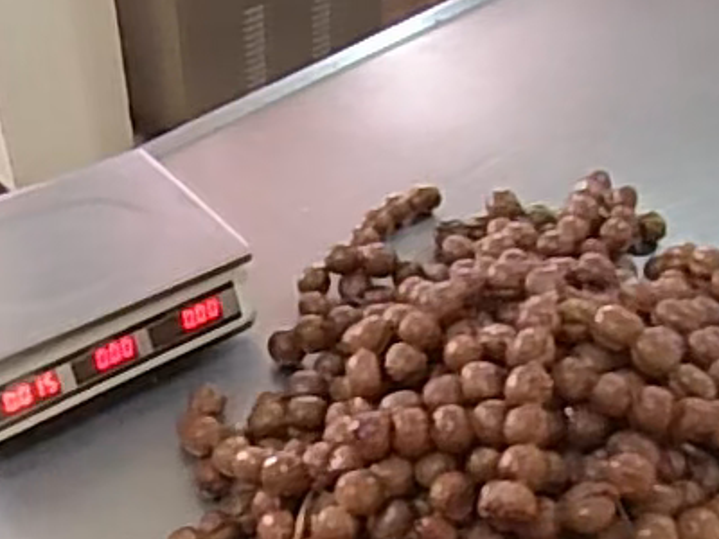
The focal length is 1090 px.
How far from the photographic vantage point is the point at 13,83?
7.803 ft

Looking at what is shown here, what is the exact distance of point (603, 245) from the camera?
116.5 cm

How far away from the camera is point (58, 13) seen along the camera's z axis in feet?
7.718

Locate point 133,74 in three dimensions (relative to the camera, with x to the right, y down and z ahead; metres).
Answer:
(-0.543, -0.466, 2.635)

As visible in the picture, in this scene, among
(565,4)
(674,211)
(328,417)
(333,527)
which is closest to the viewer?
(333,527)

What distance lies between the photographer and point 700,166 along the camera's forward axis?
139.9 cm

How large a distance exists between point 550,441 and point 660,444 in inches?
3.26

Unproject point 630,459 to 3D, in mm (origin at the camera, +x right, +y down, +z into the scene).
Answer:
(191, 135, 773)

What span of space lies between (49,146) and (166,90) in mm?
322

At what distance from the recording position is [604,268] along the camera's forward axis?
1.053m

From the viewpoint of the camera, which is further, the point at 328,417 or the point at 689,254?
the point at 689,254

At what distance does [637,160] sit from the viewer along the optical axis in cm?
142.0

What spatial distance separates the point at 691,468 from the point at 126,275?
533 millimetres

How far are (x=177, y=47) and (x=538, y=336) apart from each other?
186.4 cm

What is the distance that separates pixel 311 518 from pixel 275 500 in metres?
0.045

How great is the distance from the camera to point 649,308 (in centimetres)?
97.2

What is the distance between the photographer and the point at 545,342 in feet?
2.707

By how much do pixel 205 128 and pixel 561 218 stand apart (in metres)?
0.470

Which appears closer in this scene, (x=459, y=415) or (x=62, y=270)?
(x=459, y=415)

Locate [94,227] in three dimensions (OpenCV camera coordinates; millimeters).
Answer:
(-265, -42, 1080)

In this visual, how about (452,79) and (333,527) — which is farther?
(452,79)

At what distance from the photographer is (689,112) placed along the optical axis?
4.896ft

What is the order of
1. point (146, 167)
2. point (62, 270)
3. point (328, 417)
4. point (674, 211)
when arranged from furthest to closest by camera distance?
point (674, 211), point (146, 167), point (62, 270), point (328, 417)
